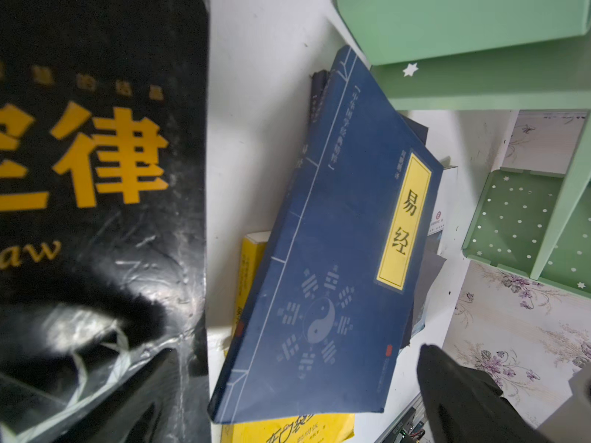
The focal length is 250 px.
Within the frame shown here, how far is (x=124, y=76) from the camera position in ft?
0.233

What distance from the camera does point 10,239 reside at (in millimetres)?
69

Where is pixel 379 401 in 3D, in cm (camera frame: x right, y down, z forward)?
(6.0, 11.9, 17.6)

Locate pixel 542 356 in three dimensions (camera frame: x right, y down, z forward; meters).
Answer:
(0.610, 0.309, 0.602)

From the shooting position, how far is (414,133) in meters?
0.180

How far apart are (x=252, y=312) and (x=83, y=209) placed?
0.238 ft

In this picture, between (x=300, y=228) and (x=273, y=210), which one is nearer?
(x=300, y=228)

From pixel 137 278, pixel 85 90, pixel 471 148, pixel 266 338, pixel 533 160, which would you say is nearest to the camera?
pixel 85 90

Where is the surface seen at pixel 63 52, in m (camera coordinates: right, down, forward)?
(-0.057, -0.039, 0.062)

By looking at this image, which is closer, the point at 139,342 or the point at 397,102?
the point at 139,342

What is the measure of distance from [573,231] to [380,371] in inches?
20.46

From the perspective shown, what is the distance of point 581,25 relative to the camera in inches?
3.53

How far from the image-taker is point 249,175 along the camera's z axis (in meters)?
0.133

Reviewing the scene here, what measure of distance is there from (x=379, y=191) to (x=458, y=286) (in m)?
0.594

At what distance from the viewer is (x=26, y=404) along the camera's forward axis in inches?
3.22

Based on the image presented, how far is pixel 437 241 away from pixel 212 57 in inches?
14.31

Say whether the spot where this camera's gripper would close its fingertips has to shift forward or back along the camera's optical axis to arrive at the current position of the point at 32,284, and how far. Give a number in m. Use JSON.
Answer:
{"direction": "back", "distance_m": 0.020}

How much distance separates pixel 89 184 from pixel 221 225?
60 mm

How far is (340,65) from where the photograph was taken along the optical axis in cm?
13.3

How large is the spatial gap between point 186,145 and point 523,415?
94.3cm

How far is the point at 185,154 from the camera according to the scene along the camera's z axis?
89 mm

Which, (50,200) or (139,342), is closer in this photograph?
(50,200)

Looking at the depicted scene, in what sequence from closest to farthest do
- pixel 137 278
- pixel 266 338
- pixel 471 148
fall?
pixel 137 278 → pixel 266 338 → pixel 471 148

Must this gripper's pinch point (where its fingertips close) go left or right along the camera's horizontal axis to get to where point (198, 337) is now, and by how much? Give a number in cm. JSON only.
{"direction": "left", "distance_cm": 4.6}

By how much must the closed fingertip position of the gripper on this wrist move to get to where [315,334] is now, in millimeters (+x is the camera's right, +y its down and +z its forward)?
(10, 9, 45)

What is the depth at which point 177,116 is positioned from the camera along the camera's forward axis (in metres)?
0.083

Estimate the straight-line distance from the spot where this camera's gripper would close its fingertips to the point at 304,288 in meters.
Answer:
0.041
